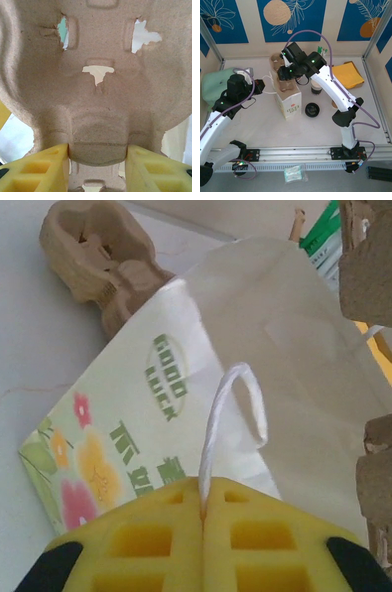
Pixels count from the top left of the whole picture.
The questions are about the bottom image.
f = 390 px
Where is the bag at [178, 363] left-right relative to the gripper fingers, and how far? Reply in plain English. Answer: Compared with the fingertips, the bag at [178, 363] sits off to the side by 1.1 cm to the left.
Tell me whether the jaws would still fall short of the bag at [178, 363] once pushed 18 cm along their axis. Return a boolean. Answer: false
